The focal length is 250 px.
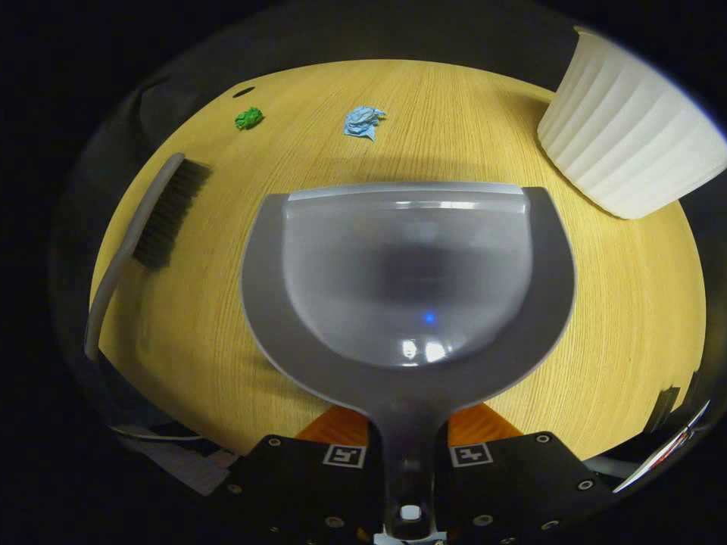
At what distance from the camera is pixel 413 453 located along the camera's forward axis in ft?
0.251

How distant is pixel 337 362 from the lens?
144 mm

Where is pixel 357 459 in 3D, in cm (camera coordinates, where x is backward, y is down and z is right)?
(-6.1, 7.3, -0.6)

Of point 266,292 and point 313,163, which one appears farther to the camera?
point 313,163

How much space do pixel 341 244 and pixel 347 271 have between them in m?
0.023

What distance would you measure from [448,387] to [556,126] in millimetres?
288

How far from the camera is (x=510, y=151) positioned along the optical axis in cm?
20.1

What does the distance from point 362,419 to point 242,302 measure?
0.101 meters

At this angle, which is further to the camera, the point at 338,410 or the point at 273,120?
the point at 273,120

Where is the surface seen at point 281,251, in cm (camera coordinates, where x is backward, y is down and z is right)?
(-17.6, -1.8, -6.3)

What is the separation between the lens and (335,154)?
0.704 feet

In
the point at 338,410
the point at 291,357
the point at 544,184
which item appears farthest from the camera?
the point at 544,184

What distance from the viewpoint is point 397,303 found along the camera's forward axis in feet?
0.519

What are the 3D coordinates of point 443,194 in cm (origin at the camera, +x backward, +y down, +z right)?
(-15.7, -6.4, 5.5)

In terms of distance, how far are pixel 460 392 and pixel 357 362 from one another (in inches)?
2.75

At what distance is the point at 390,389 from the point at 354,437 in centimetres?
4.5

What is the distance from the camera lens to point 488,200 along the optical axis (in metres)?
0.154

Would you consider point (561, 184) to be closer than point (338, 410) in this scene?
No

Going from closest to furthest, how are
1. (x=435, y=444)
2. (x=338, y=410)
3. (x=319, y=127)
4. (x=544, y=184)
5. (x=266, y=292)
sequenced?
(x=435, y=444) → (x=338, y=410) → (x=266, y=292) → (x=544, y=184) → (x=319, y=127)

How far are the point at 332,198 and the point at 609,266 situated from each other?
0.887 feet

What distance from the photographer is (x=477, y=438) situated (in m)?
0.067

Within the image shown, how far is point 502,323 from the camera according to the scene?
0.138 m

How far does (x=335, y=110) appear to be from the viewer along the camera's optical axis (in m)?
0.245
